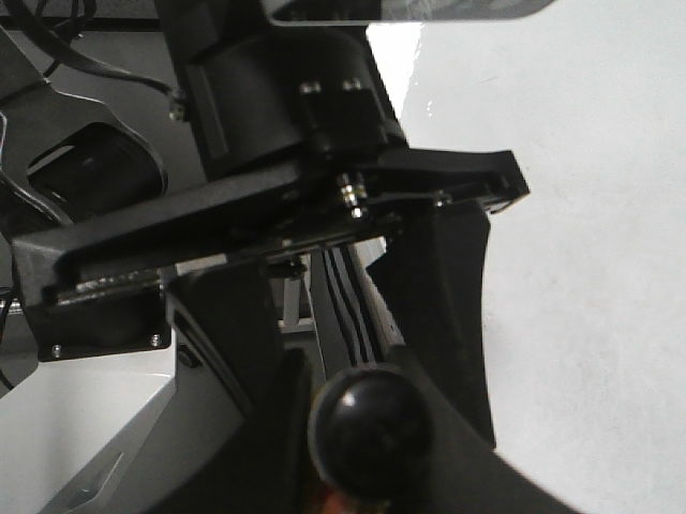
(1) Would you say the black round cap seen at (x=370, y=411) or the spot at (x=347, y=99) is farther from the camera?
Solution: The spot at (x=347, y=99) is farther.
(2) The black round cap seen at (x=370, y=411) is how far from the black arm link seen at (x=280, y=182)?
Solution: The distance is about 76 mm.
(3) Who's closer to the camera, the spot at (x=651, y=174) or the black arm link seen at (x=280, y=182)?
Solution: The black arm link seen at (x=280, y=182) is nearer the lens.
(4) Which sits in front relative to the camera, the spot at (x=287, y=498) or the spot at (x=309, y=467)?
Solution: The spot at (x=287, y=498) sits closer.
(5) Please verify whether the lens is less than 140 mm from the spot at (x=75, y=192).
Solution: no
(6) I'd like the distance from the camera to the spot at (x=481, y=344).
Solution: Approximately 155 mm.
